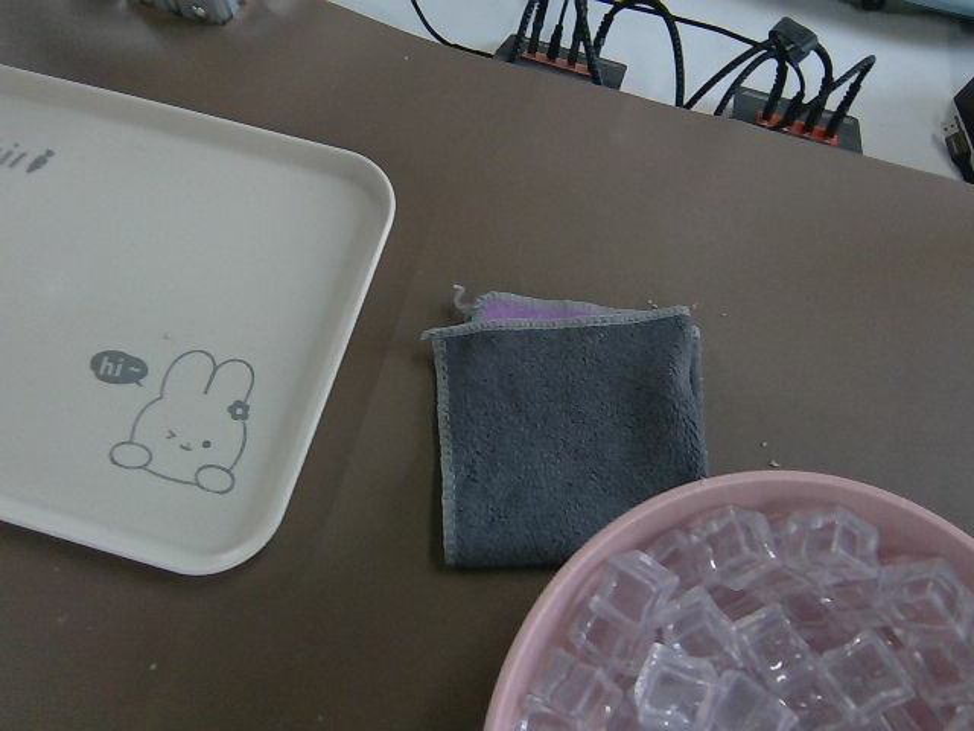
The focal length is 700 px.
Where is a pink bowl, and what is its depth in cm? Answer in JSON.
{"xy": [910, 529], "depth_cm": 23.5}
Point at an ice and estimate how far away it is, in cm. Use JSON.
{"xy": [871, 678], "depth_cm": 24.6}
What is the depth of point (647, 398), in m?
0.330
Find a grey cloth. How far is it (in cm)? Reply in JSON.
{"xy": [569, 414], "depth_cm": 32.9}
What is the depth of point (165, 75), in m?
0.392
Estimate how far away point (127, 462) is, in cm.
32.1
